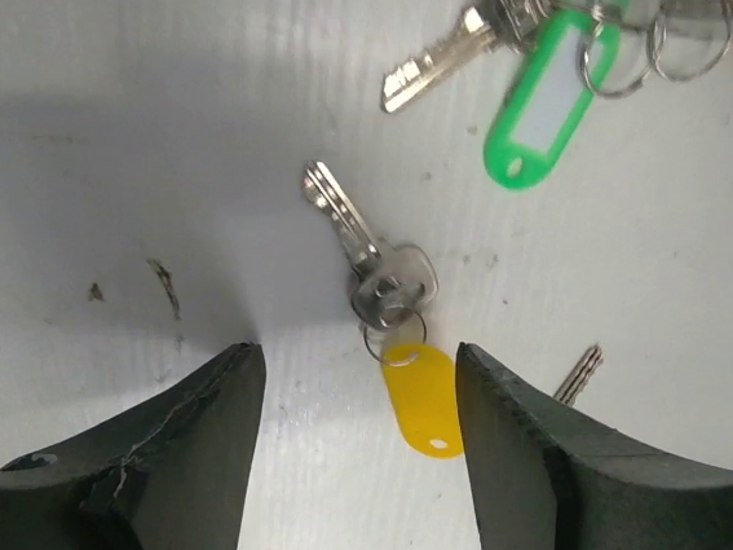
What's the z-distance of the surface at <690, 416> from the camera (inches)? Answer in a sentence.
The z-distance from the camera to the surface at <690, 416> is 8.5 in.
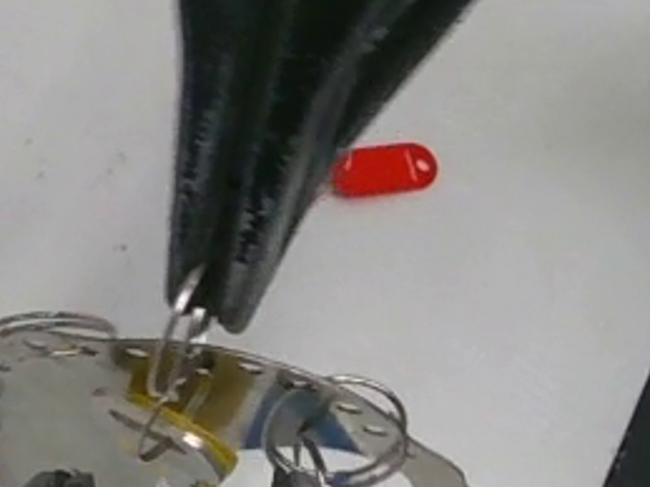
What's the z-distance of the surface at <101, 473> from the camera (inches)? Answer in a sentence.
The z-distance from the camera to the surface at <101, 473> is 7.1 in.
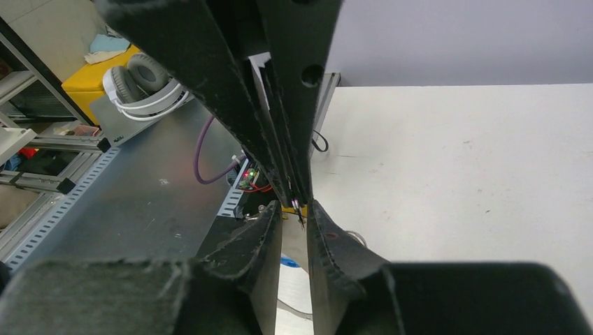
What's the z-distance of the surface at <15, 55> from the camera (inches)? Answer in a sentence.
The z-distance from the camera to the surface at <15, 55> is 79.0 in.
